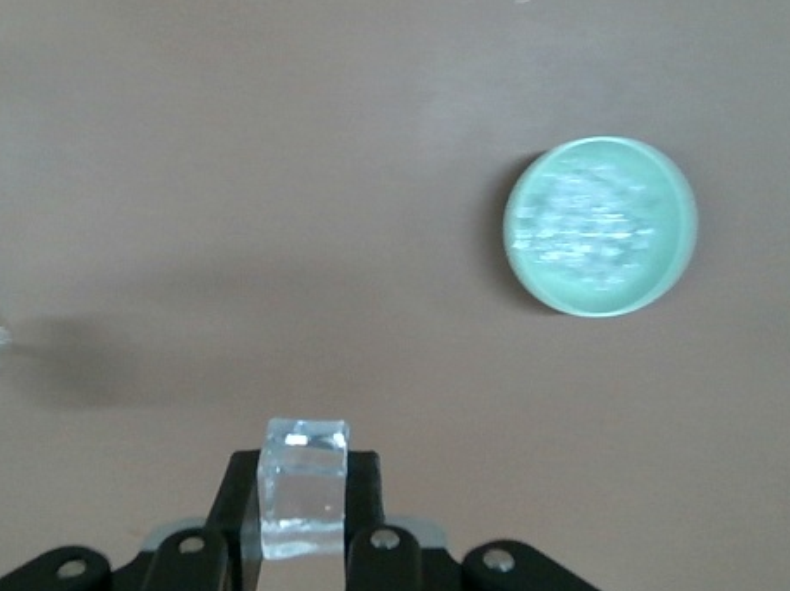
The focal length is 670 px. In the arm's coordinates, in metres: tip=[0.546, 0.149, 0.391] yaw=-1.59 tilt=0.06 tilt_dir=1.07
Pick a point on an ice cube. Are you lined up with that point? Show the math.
Ice cube: pixel (305, 488)
Where the gripper would land: (303, 488)
Offset right in the picture ≈ 0.003 m
Offset up in the picture ≈ 0.011 m
Picture right, in the arm's axes = (cos(yaw), sin(yaw)) = (cos(-1.59), sin(-1.59)) = (-0.019, -1.000)
Picture up, in the arm's axes = (-sin(yaw), cos(yaw)) = (1.000, -0.019)
Move = offset right × picture right + offset up × picture up = 0.003 × (-0.019, -1.000) + 0.011 × (1.000, -0.019) = (0.011, -0.003) m
Target = tip + move = (0.546, 0.149) + (0.011, -0.003) = (0.557, 0.146) m
Distance to move = √(0.011² + (-0.003)²) = 0.011 m
Lined up (within 0.02 m)? 0.011 < 0.02, so yes
